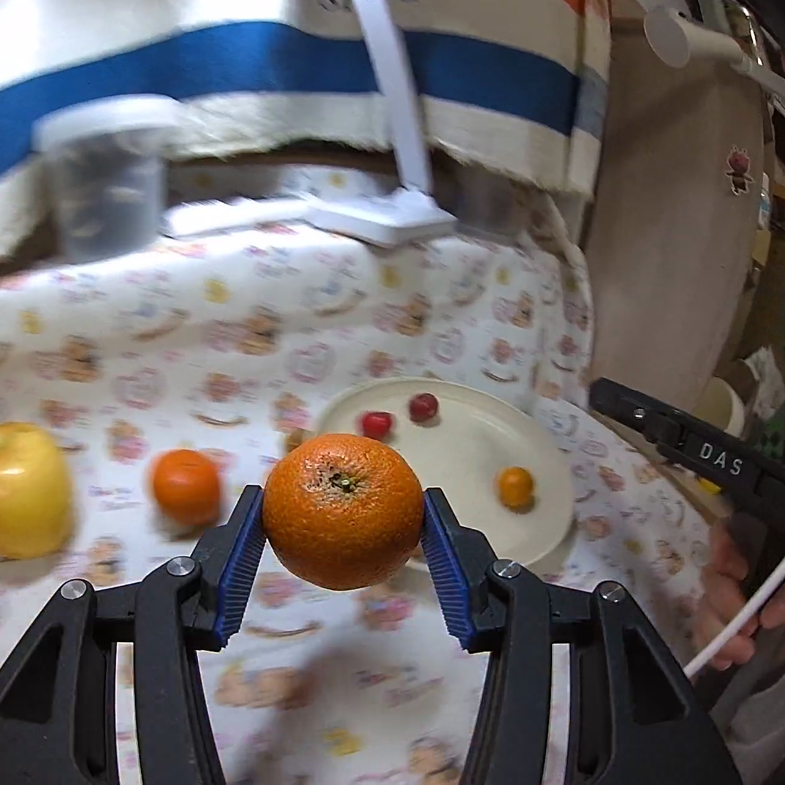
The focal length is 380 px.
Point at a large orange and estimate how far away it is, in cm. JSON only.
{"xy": [342, 501], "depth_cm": 9.8}
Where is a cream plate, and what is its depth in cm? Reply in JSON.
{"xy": [479, 434], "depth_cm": 30.3}
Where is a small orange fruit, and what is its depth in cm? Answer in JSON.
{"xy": [186, 487], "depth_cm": 20.1}
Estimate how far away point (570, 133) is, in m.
0.21
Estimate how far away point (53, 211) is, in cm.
18.6
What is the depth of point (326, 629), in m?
0.17
